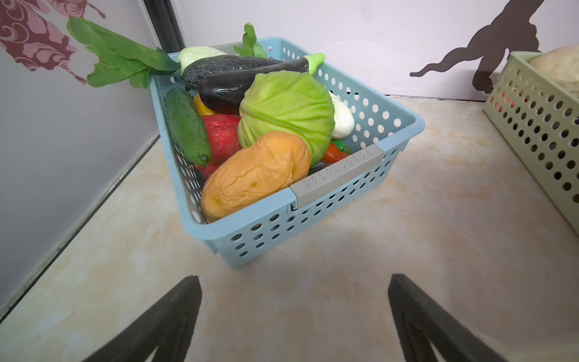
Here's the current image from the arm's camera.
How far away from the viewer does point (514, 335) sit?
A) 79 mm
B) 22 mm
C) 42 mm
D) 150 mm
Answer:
D
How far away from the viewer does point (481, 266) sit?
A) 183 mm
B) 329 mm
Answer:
A
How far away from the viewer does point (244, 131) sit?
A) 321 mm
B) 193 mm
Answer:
B
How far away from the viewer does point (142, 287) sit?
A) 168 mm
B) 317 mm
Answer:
A
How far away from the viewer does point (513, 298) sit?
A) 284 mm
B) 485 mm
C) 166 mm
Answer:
C
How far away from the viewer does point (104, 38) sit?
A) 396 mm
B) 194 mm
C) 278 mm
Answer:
B
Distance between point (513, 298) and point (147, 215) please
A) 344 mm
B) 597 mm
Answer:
A
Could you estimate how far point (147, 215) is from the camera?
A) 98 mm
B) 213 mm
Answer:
B
